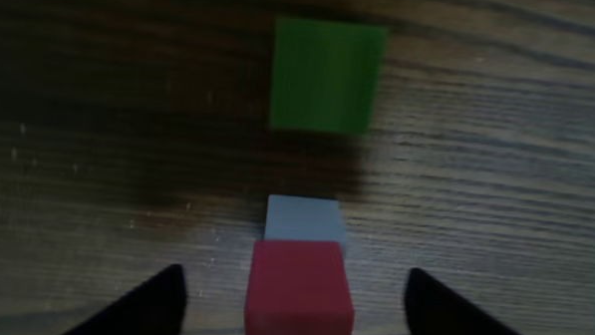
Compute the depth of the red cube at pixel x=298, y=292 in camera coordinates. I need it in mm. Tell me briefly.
Approximately 78mm.
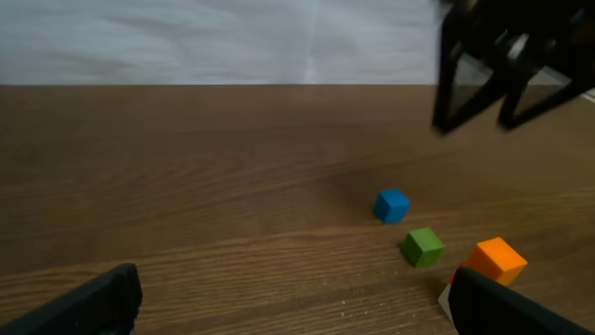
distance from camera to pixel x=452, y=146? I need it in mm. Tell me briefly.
It's about 537mm away.
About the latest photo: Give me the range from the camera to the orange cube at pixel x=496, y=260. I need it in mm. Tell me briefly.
It's roughly 247mm from the lens.
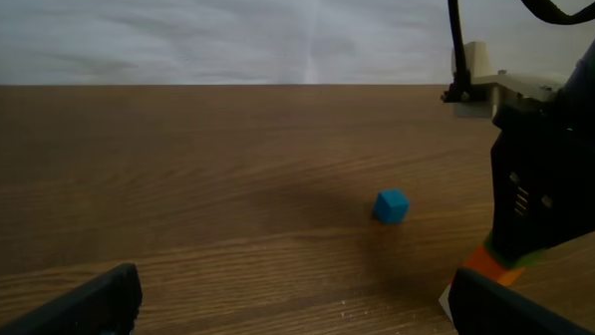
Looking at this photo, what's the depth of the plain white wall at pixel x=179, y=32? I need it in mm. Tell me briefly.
Roughly 539mm from the viewpoint.
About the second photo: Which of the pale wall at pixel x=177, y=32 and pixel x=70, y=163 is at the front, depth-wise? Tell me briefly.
Pixel x=70, y=163 is closest.
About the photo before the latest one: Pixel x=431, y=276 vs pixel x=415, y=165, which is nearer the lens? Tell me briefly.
The closer one is pixel x=431, y=276.
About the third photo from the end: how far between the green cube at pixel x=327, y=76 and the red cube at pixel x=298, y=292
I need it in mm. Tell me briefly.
53mm
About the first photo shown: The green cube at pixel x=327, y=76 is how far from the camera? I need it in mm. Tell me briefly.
Looks like 78mm.
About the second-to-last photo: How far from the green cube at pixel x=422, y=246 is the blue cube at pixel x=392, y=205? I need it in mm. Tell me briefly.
Roughly 58mm in a straight line.
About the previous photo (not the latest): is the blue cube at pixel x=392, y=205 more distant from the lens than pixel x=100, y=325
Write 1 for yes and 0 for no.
1
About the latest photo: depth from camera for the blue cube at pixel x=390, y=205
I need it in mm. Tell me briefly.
The blue cube at pixel x=390, y=205 sits about 356mm away.
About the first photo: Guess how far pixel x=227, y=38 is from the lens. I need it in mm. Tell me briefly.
It's about 100mm away.
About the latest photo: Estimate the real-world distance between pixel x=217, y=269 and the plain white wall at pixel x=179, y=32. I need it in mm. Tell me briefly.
425mm
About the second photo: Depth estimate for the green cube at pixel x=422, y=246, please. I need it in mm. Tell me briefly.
Looks like 313mm.
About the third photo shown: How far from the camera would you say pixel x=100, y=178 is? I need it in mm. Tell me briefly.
Around 362mm.
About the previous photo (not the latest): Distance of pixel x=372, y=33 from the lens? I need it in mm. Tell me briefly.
645mm or so.
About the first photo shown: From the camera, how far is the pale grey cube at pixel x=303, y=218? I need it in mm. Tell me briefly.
Depth: 110mm.
